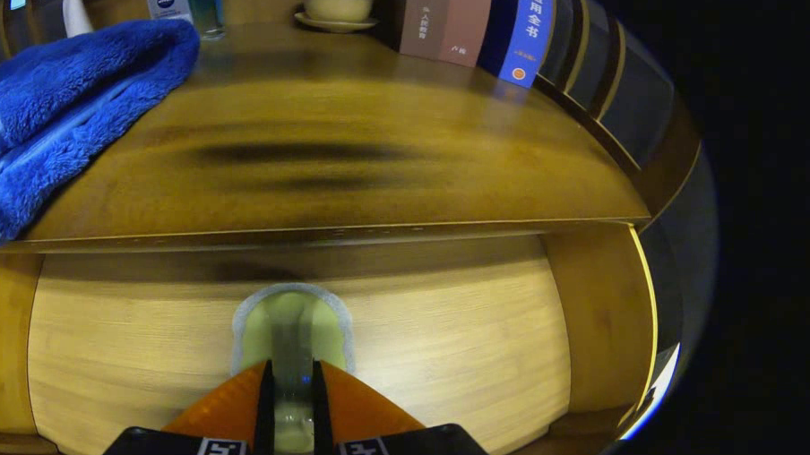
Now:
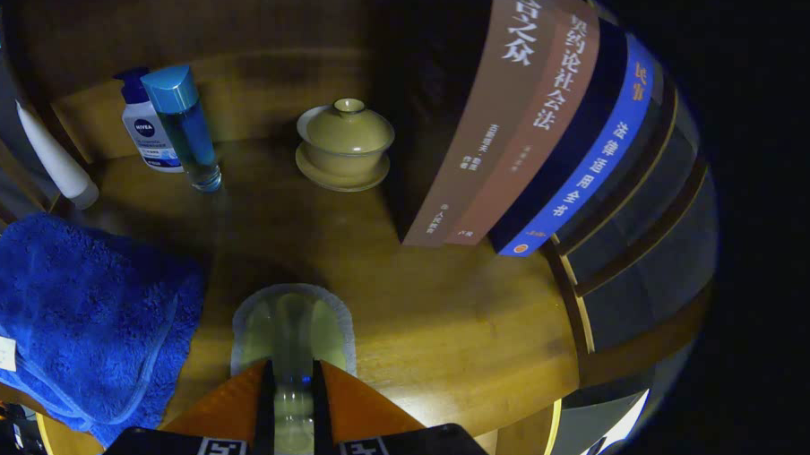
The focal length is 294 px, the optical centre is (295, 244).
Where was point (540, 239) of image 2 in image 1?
[532, 64]
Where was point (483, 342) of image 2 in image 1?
[514, 124]
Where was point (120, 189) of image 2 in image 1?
hidden
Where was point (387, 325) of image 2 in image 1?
[400, 90]
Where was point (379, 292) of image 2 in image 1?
[384, 74]
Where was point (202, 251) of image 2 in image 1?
[202, 64]
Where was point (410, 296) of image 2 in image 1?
[418, 80]
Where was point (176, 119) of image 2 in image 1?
out of view
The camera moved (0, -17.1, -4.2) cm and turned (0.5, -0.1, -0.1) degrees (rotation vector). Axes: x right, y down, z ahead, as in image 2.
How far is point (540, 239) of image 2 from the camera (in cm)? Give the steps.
Same point in image 1: (532, 64)
Lens distortion: too large to triangulate
Depth by eye ~ 18.2 cm
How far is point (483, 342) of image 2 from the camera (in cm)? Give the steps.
Same point in image 1: (514, 124)
Lens distortion: too large to triangulate
Depth by eye ~ 17.5 cm
